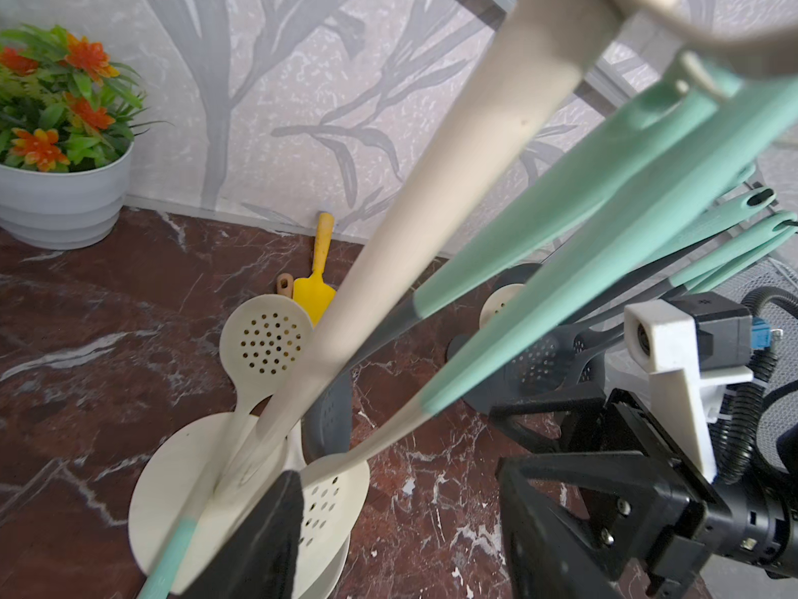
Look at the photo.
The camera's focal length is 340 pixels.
depth of the teal handle at (757,235): 31.9 centimetres
lateral correction for the teal handle at (757,235): Right
